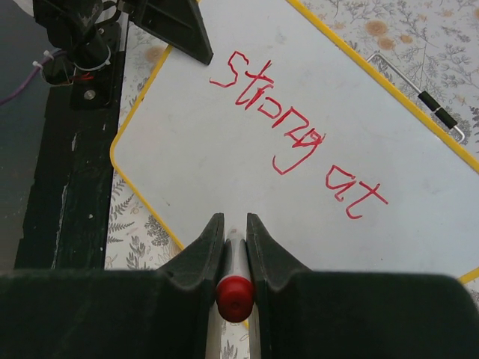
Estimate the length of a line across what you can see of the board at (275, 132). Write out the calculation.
Actual span: about 33.3 cm
Edge pixels: (126, 121), (460, 146)
Span in pixels = sqrt((460 - 126)^2 + (146 - 121)^2) = 335 px
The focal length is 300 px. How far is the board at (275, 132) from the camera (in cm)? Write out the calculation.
Distance = focal length * actual span / span in pixels = 300 * 33.3 / 335 = 29.8 cm
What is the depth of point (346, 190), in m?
0.26
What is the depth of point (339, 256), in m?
0.27
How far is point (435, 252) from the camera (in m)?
0.24
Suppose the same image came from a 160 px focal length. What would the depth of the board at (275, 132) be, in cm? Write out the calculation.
Distance = focal length * actual span / span in pixels = 160 * 33.3 / 335 = 15.9 cm
